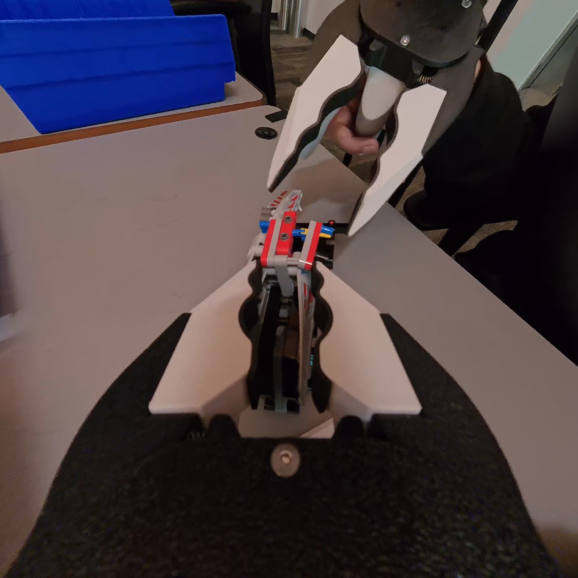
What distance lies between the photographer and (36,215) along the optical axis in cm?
25.1

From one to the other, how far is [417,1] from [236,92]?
38.5 cm

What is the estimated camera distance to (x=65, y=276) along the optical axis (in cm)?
22.1

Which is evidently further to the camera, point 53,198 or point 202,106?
point 202,106

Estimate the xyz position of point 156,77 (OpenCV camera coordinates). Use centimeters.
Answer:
(-18.2, -29.0, 33.9)

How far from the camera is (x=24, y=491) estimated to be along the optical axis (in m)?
0.147

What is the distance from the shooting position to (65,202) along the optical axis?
0.265 meters

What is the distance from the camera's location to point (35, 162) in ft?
0.950

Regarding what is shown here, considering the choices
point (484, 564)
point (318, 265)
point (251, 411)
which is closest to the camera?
point (484, 564)

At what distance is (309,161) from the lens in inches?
14.17

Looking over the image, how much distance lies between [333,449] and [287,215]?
5.54 inches

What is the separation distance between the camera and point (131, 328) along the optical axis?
20.6 centimetres

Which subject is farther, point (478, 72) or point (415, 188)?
point (415, 188)

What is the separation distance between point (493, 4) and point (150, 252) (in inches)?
113.68

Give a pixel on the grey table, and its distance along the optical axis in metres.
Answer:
(121,235), 0.252 metres

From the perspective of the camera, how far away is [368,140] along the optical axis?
209 mm

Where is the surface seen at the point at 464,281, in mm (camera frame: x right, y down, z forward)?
(196, -8, 278)

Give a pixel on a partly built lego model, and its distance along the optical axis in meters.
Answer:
(281,238), 0.154 meters

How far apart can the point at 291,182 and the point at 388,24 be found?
0.622 ft
